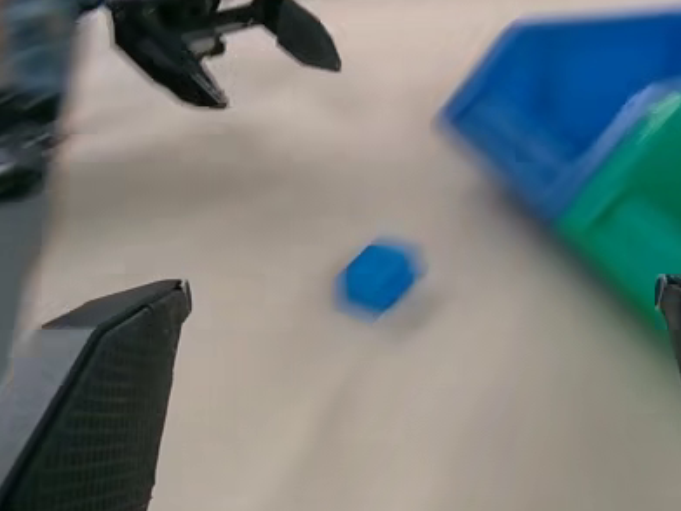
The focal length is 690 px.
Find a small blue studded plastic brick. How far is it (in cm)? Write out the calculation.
Pixel: (382, 272)
Edge pixels: (348, 308), (409, 247)
Size in pixels = sqrt((409 - 348)^2 + (308 - 247)^2) = 86 px
Physical size: about 3.6 cm
Distance = focal length * physical size / size in pixels = 690 * 3.6 / 86 = 28.9 cm
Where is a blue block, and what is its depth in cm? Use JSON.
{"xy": [561, 88], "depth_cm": 37.9}
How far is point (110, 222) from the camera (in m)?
0.340
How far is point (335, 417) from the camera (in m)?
0.232
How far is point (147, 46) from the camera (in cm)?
35.3
